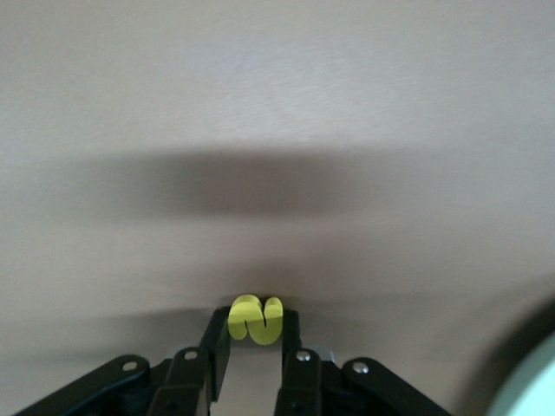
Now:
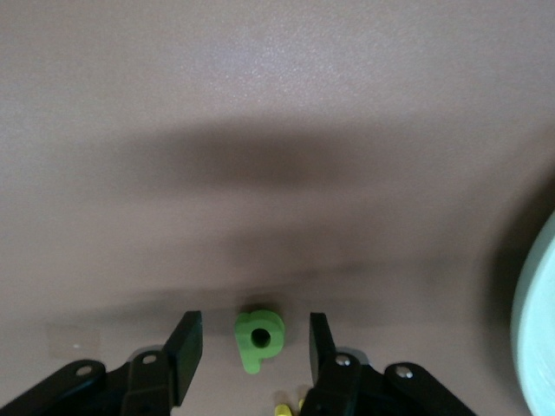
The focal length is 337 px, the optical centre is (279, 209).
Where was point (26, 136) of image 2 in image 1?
[16, 259]
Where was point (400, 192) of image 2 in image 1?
[381, 339]
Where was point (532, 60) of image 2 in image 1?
[505, 232]
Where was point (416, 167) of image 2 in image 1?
[397, 317]
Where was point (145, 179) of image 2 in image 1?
[132, 309]
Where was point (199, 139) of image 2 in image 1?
[191, 277]
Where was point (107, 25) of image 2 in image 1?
[112, 168]
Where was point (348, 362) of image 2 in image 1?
on the gripper
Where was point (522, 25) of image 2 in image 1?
[496, 203]
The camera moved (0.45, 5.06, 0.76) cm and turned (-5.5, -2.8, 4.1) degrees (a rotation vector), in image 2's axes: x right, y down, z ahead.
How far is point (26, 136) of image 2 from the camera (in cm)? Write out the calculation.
Same point in image 1: (16, 259)
Lens distortion: small
With the camera's turn undone = (16, 259) rotated by (5.5, 2.8, -4.1) degrees = (47, 242)
Parallax in y = 242 - 136 = 106 px
Pixels from centre = 242 - 209 = 33 px
Depth = (focal length × move down - pixels from centre × move ahead) / parallax = (337 × 5.06 - 33 × 0.76) / 106 = (1705.22 - 25.08) / 106 = 1680.14 / 106 = 15.9 cm
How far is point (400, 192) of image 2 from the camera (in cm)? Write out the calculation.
Same point in image 1: (381, 339)
Lens distortion: small
With the camera's turn undone = (381, 339) rotated by (5.5, 2.8, -4.1) degrees = (404, 297)
Parallax in y = 297 - 192 = 105 px
Pixels from centre = 297 - 209 = 88 px
Depth = (focal length × move down - pixels from centre × move ahead) / parallax = (337 × 5.06 - 88 × 0.76) / 105 = (1705.22 - 66.88) / 105 = 1638.34 / 105 = 15.6 cm
